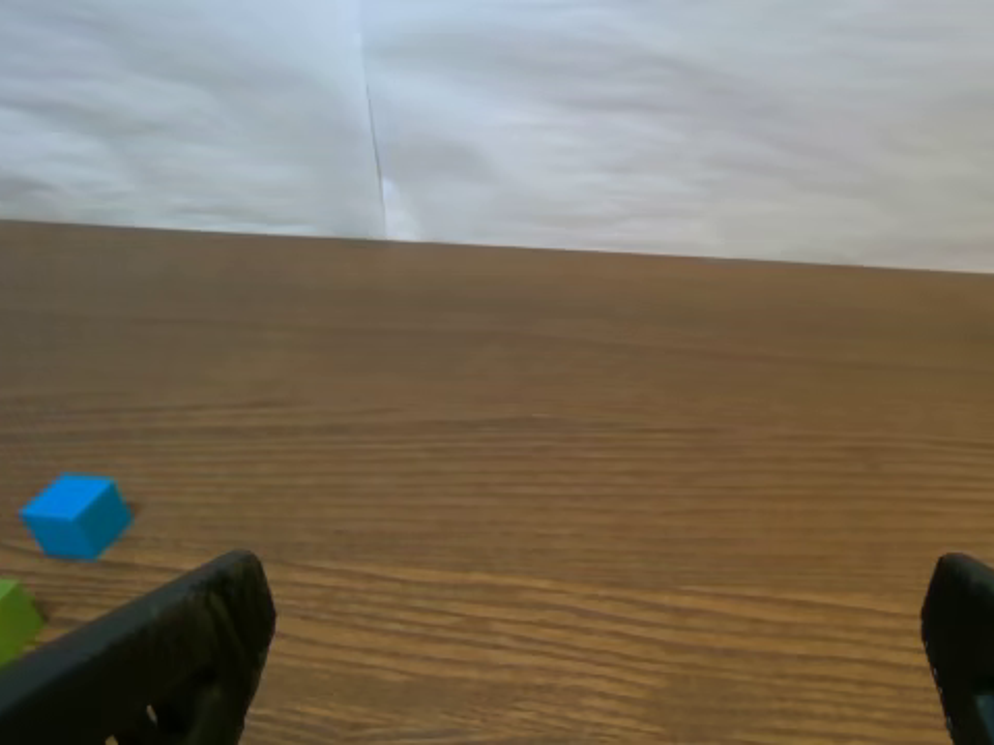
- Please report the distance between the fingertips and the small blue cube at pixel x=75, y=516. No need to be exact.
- roughly 31 centimetres
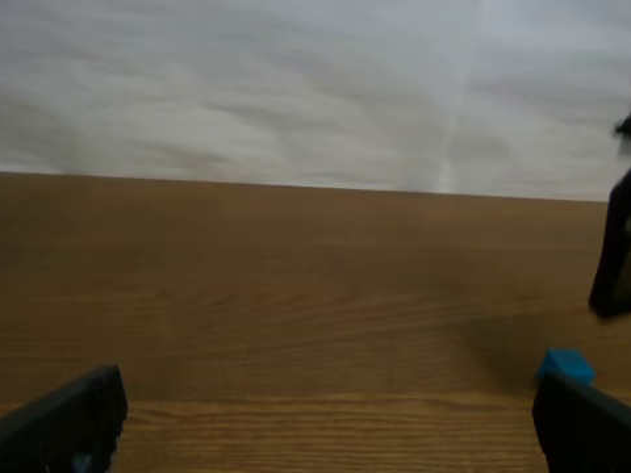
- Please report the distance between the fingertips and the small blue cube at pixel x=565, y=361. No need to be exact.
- roughly 31 centimetres
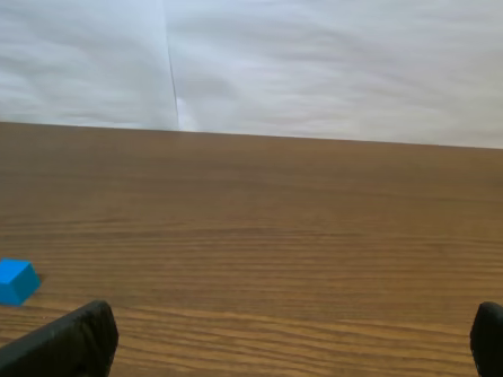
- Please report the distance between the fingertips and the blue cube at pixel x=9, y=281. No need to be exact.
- roughly 31 centimetres
